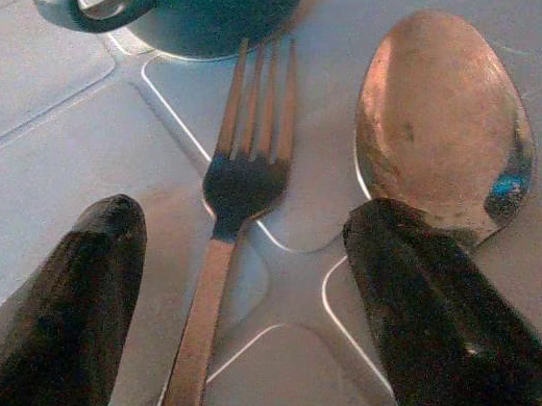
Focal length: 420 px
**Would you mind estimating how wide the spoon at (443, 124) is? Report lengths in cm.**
4.5

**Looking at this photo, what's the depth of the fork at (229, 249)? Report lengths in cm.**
10.2

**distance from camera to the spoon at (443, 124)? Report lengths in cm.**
10.3

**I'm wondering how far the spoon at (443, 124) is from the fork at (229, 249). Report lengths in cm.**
6.1

